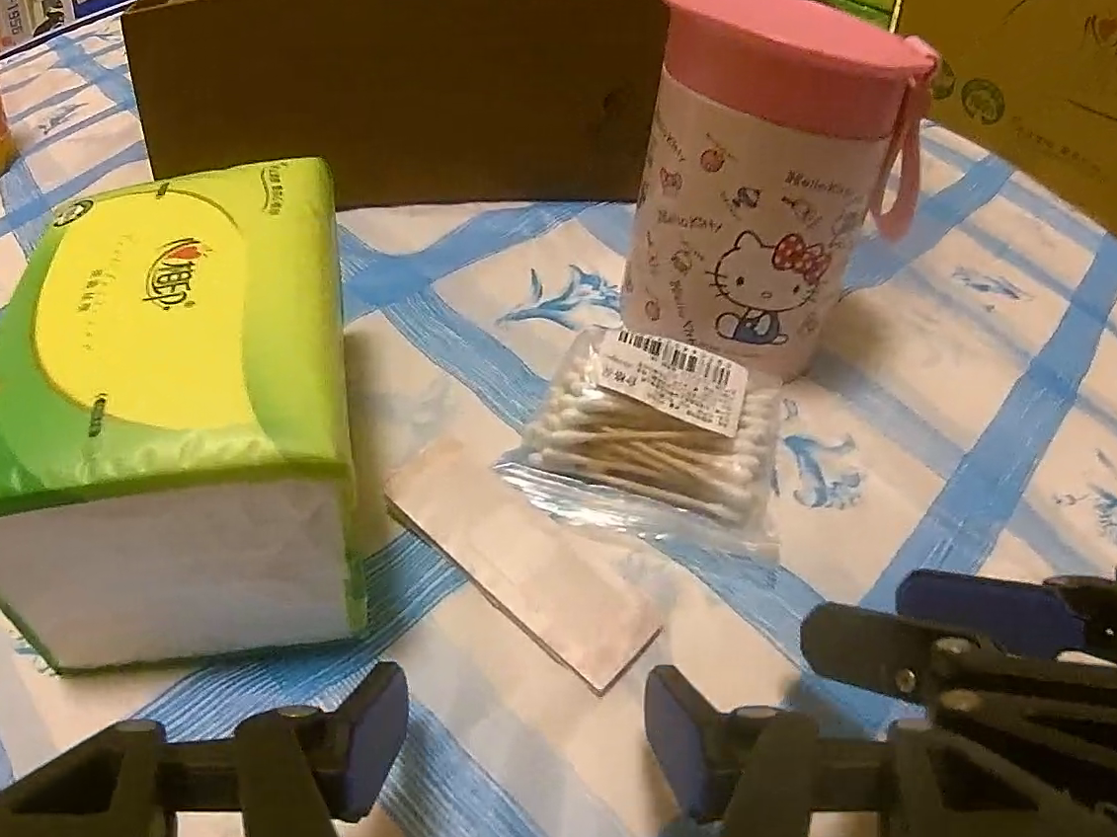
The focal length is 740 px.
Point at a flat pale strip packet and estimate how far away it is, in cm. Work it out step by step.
Pixel: (528, 567)
Edges: (487, 596), (554, 522)
Size in pixels = √((554 - 487)² + (596 - 522)²) = 100 px
Physical size ≈ 3.0 cm
Distance = focal length × physical size / size in pixels = 740 × 3.0 / 100 = 22.2 cm
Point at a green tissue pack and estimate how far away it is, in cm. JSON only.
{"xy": [153, 409], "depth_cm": 13.8}
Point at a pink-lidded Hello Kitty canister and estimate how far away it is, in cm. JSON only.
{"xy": [756, 191], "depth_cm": 21.4}
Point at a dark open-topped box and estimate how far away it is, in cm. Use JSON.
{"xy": [390, 93], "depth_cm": 28.9}
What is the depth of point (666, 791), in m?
0.177
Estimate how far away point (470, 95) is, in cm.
29.5
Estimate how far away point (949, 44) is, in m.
0.450
